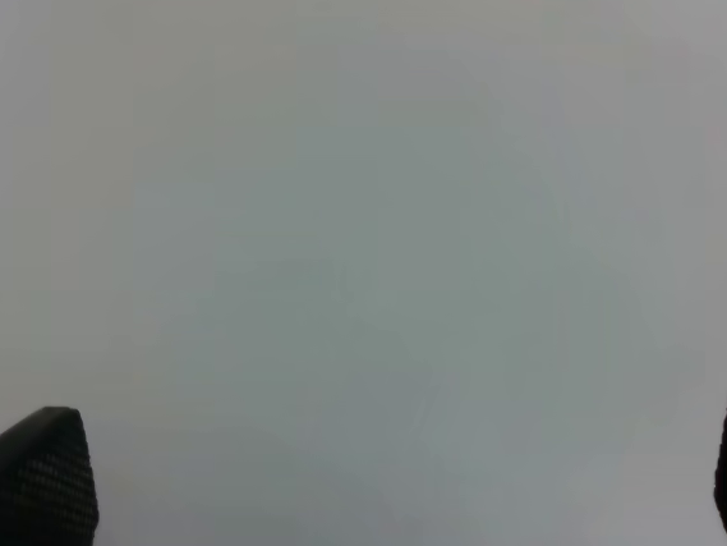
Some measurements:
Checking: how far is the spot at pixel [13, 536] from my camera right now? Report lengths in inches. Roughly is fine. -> The spot at pixel [13, 536] sits about 4 inches away.
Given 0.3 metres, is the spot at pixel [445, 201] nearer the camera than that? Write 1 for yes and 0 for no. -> 0
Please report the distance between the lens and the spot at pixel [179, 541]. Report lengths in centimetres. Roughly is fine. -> Somewhere near 35 centimetres.
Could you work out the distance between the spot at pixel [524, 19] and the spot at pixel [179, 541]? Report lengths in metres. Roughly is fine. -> My estimate is 0.40 metres.
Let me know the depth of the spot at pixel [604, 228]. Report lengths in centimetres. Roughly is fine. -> The camera is 45 centimetres from the spot at pixel [604, 228].
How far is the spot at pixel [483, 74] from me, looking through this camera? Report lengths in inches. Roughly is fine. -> The camera is 20 inches from the spot at pixel [483, 74].
